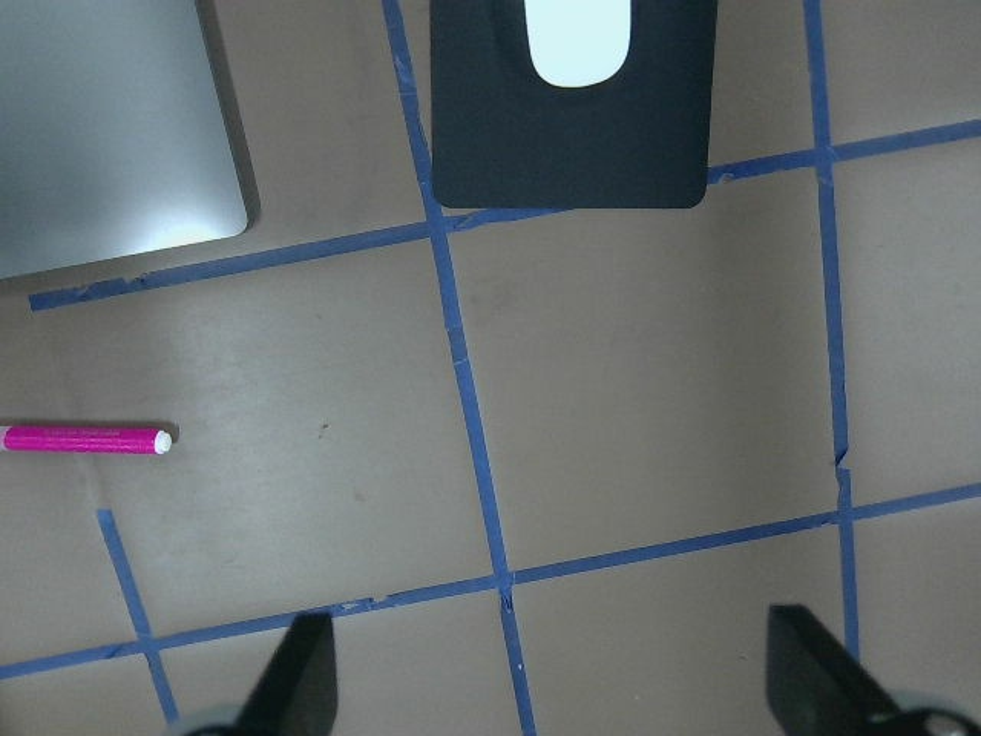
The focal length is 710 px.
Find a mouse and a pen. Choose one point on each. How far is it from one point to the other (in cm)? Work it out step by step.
Mouse: at (581, 40), depth ~ 39.2 cm
Pen: at (86, 442), depth ~ 44.0 cm
Gap in the image plane ~ 37.9 cm
Depth gap = 44.0 - 39.2 = 4.8 cm
Distance = sqrt(gap in the image plane**2 + depth gap**2) = sqrt(37.9**2 + 4.8**2) = 38.2 cm
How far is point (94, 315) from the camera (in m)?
0.432
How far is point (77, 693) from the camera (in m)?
0.491
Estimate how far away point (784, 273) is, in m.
0.446
